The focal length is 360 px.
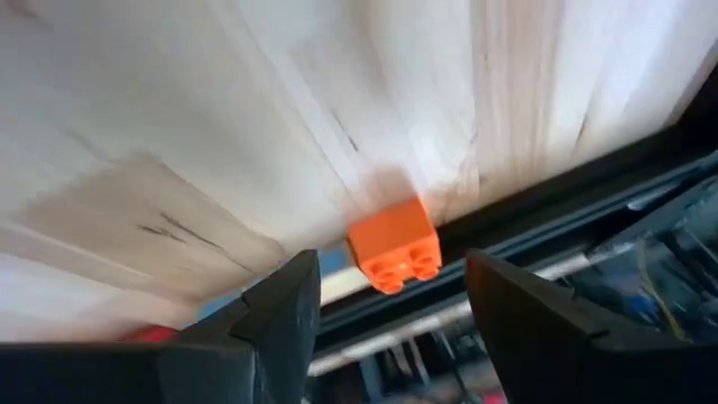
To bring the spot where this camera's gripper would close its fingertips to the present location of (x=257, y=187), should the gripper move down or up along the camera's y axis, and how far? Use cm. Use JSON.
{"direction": "up", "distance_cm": 2.4}

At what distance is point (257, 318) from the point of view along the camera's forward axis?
6.6 centimetres

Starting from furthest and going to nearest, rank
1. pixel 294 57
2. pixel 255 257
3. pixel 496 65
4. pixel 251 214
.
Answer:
pixel 255 257
pixel 251 214
pixel 496 65
pixel 294 57

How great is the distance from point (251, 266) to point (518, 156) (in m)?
0.122

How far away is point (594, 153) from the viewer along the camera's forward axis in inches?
6.59

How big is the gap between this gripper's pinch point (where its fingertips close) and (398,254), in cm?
3.5

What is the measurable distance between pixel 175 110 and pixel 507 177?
13.3cm

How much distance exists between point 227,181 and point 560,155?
0.453 feet

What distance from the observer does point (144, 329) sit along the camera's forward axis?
6.84 inches

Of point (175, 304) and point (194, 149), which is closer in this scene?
point (194, 149)

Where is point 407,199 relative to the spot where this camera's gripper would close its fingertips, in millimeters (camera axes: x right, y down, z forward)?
(8, -20, 42)

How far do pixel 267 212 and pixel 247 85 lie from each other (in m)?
0.054

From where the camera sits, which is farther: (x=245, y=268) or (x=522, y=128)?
(x=245, y=268)

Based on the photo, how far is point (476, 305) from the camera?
0.099 metres

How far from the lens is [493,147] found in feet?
0.457

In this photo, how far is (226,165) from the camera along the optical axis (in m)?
0.105

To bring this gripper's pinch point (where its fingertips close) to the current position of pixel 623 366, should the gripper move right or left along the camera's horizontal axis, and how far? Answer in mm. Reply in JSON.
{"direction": "right", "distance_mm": 26}

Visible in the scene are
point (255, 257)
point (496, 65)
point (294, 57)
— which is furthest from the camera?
point (255, 257)

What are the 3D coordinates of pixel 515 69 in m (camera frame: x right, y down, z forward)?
(0.046, -0.041, 0.109)

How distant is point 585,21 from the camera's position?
10.3 centimetres

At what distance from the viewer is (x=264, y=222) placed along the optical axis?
134mm

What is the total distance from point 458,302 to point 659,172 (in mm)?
117

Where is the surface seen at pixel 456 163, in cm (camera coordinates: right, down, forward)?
(3.6, -1.6, 14.0)

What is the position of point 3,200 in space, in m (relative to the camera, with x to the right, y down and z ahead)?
(-0.091, -0.001, 0.092)

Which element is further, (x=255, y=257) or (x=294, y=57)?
(x=255, y=257)

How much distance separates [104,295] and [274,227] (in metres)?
0.072

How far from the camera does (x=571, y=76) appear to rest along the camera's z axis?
4.74 inches
